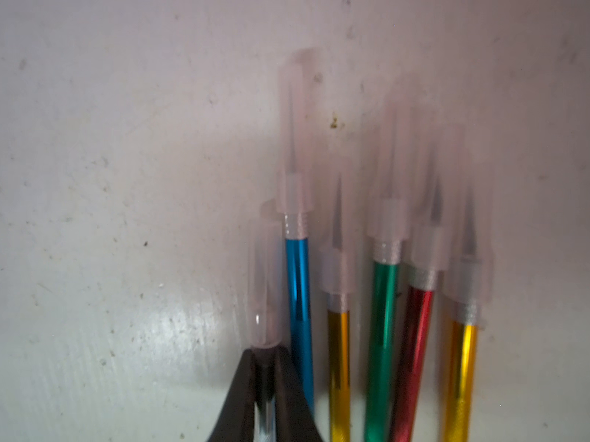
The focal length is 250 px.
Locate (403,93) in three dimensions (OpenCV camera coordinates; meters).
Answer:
(0.035, -0.039, 0.085)

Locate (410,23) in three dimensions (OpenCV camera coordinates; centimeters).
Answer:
(3.6, -5.8, 8.3)

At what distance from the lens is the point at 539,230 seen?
94mm

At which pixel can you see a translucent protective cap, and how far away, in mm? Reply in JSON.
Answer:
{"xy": [295, 133], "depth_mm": 85}

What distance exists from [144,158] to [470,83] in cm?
11.2

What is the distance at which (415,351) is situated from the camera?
9.2cm

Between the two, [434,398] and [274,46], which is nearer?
[274,46]

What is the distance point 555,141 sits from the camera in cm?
9.0

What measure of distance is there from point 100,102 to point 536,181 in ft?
0.498

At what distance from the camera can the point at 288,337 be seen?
0.096 m

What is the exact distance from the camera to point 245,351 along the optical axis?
0.293 feet

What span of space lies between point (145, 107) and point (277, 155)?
50 millimetres

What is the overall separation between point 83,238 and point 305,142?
9.2cm

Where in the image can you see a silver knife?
(265, 413)

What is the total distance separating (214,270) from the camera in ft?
0.305

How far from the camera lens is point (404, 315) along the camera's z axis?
0.094m

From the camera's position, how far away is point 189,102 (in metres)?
0.083
